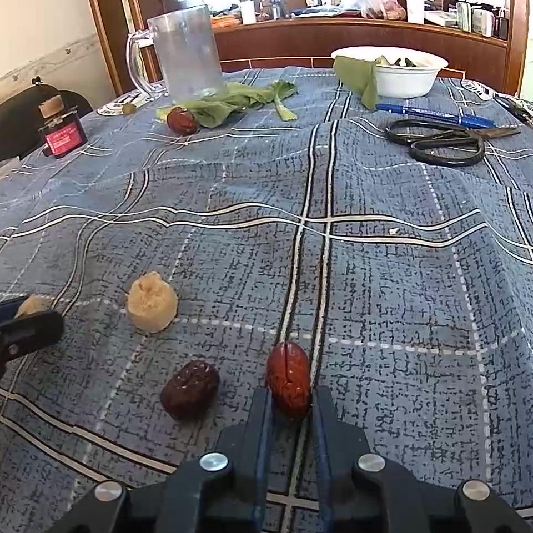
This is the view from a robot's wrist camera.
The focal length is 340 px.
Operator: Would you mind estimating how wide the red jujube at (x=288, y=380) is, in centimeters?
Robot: 1.6
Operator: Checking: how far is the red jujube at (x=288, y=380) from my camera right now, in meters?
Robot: 0.120
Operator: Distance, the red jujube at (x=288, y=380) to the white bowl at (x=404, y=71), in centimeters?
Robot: 37.3
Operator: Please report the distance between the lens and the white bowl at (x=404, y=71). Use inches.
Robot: 11.9
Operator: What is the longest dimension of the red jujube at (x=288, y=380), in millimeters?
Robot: 29
